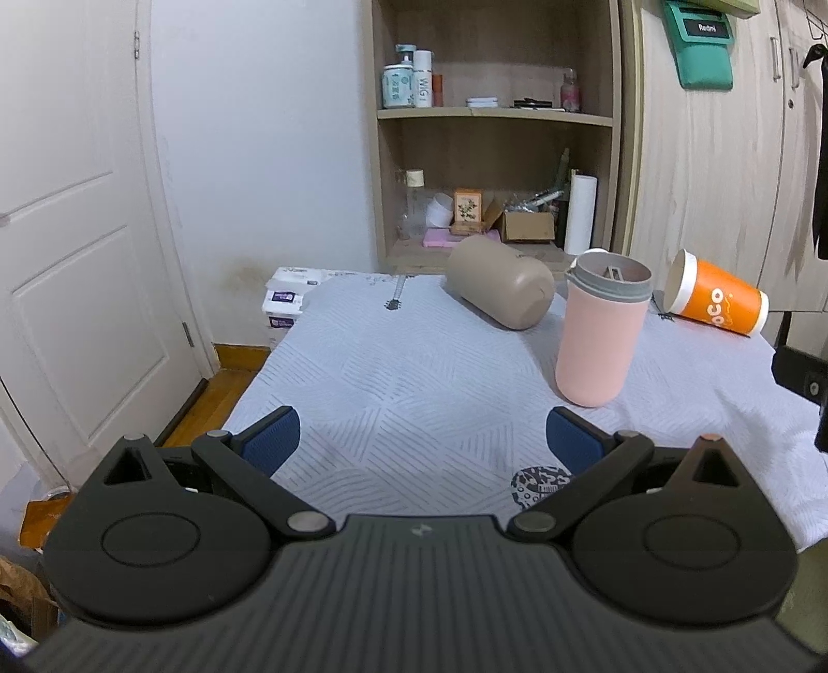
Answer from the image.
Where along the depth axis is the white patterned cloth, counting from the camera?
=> 13.3 in
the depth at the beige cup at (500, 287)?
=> 14.5 in
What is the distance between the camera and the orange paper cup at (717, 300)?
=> 13.8 in
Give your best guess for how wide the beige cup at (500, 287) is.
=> 2.9 in
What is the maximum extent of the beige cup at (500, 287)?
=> 4.8 in
